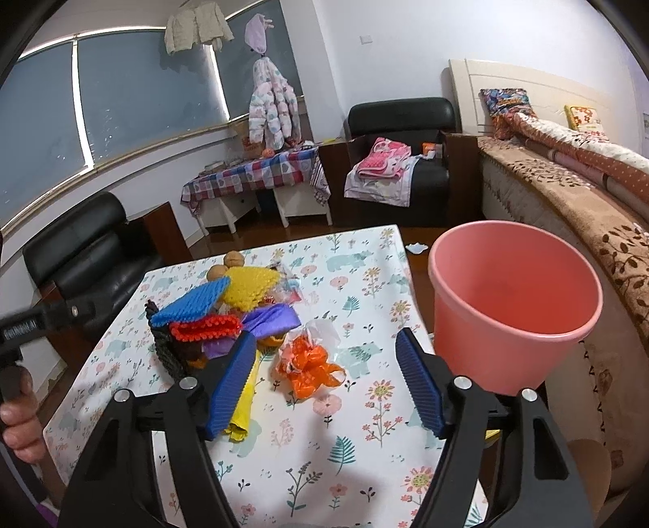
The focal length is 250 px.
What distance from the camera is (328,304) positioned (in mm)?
292

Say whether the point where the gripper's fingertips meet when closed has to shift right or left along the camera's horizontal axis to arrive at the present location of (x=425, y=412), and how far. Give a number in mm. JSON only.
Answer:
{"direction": "right", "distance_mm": 34}

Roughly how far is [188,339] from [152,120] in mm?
2215

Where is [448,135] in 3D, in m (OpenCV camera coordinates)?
(0.630, -0.679, 1.044)

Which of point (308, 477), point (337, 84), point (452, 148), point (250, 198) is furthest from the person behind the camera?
point (250, 198)

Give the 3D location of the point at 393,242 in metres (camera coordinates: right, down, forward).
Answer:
(0.099, -0.037, 0.357)

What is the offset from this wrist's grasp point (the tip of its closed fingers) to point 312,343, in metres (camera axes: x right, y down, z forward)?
(-0.011, 0.024, 0.066)

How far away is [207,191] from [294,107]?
0.96 m

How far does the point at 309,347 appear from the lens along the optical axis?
7.56 inches

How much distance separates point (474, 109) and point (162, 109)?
8.148 ft

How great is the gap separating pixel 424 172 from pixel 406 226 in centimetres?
34.3

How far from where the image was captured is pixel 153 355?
0.853ft

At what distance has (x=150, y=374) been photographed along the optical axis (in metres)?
0.23

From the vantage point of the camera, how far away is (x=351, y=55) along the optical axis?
1.47 m

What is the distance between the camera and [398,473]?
0.392 ft

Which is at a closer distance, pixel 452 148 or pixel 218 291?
pixel 218 291

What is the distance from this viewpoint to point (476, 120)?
1327 millimetres

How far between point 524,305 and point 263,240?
1648 millimetres

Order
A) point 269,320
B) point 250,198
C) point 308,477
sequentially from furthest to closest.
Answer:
point 250,198
point 269,320
point 308,477

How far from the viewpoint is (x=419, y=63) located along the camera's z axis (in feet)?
4.41

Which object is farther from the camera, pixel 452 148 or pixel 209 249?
pixel 209 249

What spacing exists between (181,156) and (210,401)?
92.66 inches

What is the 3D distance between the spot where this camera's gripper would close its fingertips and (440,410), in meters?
0.07

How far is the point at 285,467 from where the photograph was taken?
0.14 meters

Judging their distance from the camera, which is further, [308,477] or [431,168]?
[431,168]

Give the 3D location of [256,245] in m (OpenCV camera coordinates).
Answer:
(-0.478, -0.154, 1.692)

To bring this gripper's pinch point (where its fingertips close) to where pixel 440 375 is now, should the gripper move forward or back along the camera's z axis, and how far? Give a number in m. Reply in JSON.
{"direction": "back", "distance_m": 0.052}
